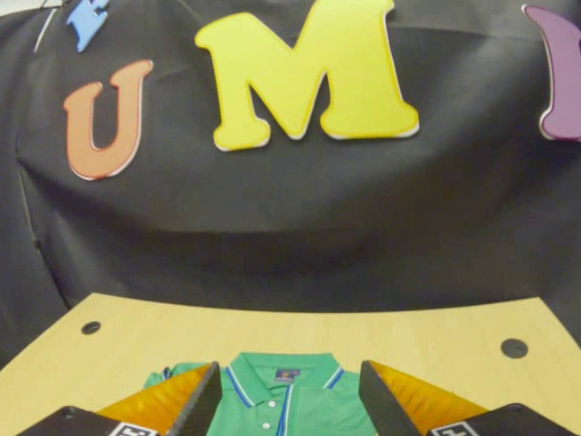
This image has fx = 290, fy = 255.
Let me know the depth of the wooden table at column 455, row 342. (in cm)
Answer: 36.6 centimetres
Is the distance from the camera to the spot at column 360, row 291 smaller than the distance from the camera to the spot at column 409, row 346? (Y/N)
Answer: N
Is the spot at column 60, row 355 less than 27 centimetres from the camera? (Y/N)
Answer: N
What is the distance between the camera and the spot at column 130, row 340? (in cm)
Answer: 43.7 centimetres
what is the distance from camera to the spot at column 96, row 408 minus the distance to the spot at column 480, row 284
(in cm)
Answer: -18.6 centimetres
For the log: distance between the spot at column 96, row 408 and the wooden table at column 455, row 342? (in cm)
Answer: 59.3 centimetres
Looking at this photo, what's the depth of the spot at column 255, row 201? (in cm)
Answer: 49.9 centimetres
